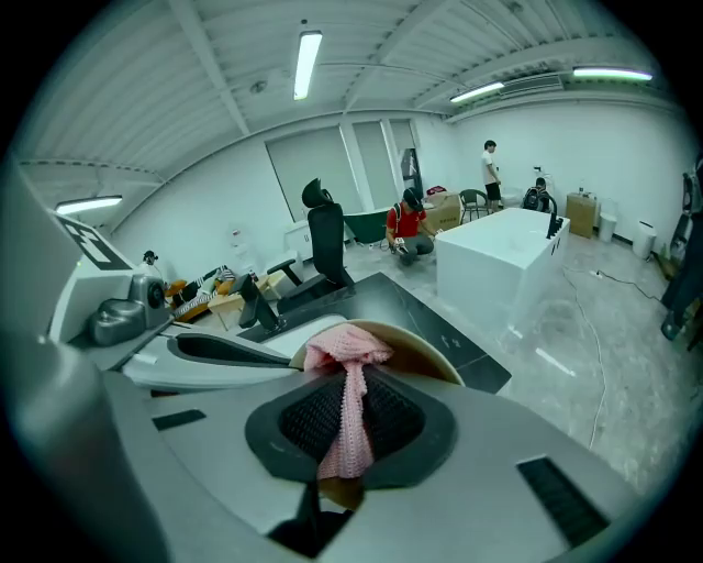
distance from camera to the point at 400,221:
1.84 m
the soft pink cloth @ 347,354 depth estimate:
0.11 m
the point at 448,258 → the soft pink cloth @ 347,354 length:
1.30 m
